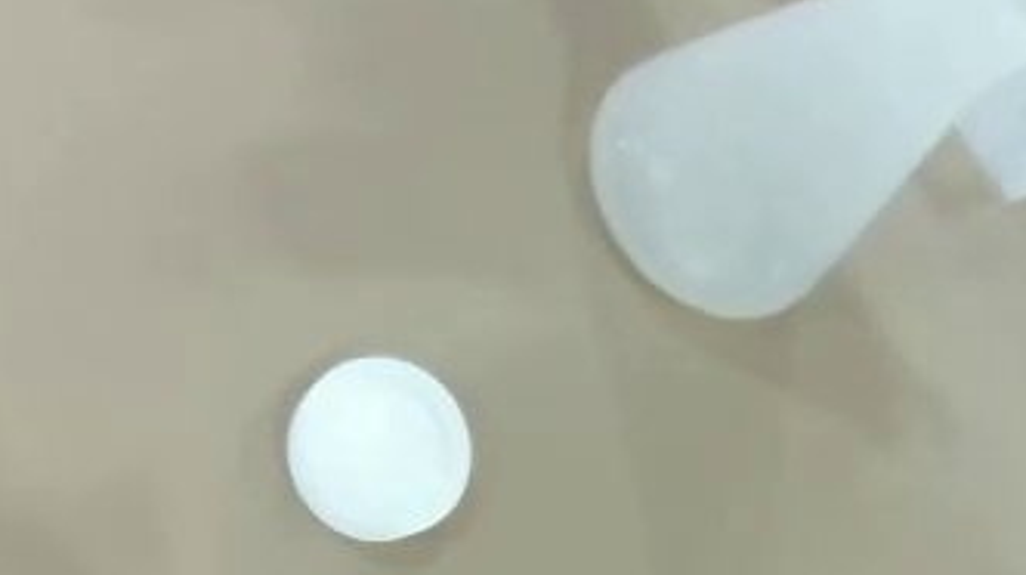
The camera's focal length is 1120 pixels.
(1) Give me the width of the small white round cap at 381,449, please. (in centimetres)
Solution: Side to side, the width of the small white round cap at 381,449 is about 5.5 centimetres.
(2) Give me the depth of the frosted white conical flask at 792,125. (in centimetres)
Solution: In this image, the depth of the frosted white conical flask at 792,125 is roughly 32.3 centimetres.
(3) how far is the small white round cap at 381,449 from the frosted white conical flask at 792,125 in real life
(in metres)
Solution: From the frosted white conical flask at 792,125 to the small white round cap at 381,449 it is 0.165 metres.
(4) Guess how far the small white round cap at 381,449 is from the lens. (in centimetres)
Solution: The depth of the small white round cap at 381,449 is 32.3 centimetres.
